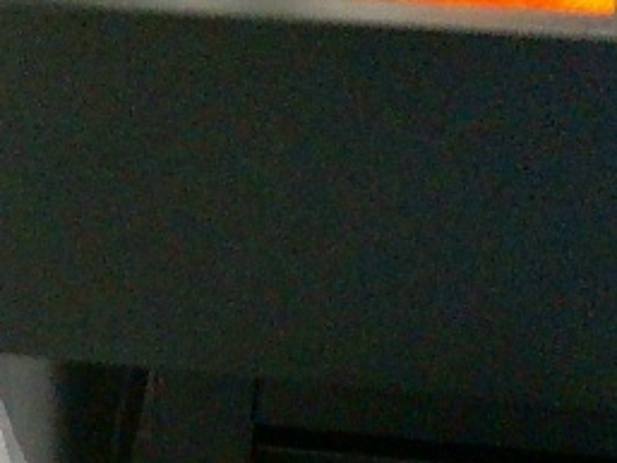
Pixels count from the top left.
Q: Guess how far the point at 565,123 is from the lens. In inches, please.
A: It's roughly 8.7 in from the lens.
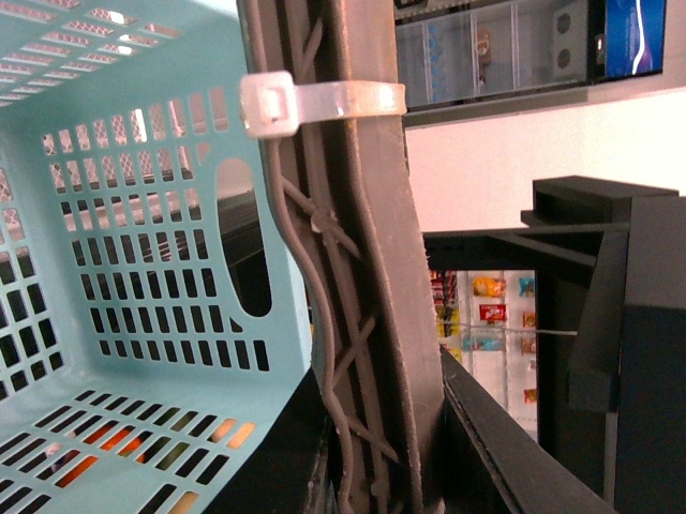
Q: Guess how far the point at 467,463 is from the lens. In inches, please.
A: It's roughly 2.8 in from the lens.
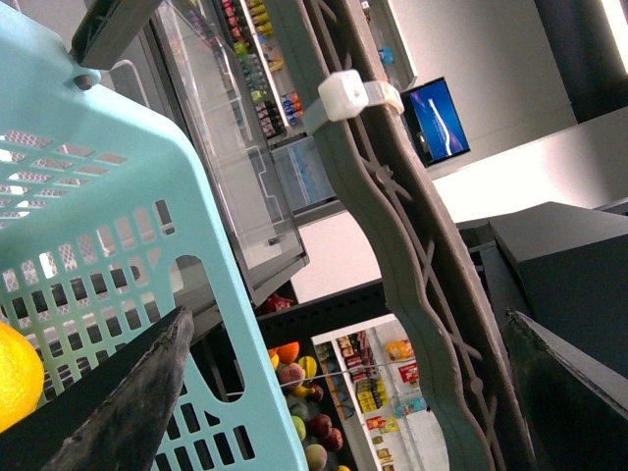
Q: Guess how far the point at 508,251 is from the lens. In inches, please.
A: It's roughly 14.9 in from the lens.
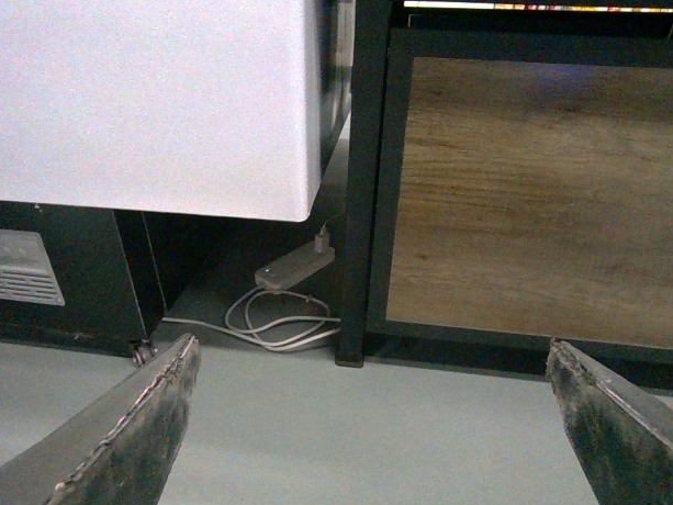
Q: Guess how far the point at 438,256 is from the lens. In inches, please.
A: It's roughly 25.4 in from the lens.
